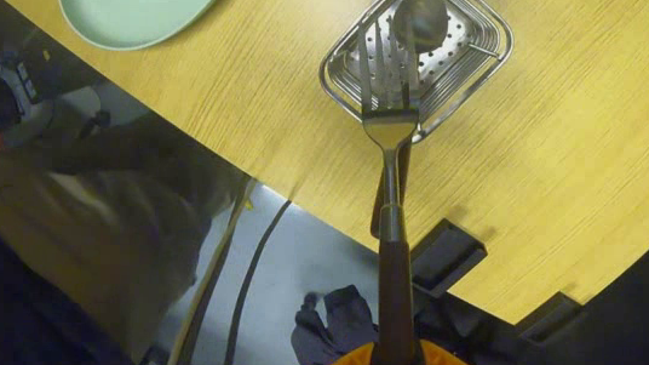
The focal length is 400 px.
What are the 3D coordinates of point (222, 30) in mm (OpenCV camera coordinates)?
(-94, -149, 316)

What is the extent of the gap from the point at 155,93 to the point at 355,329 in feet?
2.808

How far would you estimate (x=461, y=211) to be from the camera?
0.356 m

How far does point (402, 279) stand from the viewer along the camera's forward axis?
144 millimetres

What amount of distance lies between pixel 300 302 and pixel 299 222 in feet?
1.391

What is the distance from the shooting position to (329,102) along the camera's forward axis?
0.331 metres

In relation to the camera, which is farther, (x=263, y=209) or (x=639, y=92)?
(x=263, y=209)

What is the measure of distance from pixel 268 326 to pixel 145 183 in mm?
1319

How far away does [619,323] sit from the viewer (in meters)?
0.453

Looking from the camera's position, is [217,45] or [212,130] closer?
[217,45]

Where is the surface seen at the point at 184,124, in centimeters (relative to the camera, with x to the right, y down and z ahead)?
(-13.6, -6.3, 36.4)

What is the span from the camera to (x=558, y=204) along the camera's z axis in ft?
1.088

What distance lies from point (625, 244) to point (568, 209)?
99 millimetres

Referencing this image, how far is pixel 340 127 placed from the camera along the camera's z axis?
0.339m

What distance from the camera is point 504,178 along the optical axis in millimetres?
332

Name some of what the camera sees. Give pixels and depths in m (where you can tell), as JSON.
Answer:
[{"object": "wooden table", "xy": [584, 103], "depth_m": 0.283}, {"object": "wire cutlery holder", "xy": [415, 51]}, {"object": "fork", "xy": [389, 103]}]

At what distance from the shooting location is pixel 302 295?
1489 mm
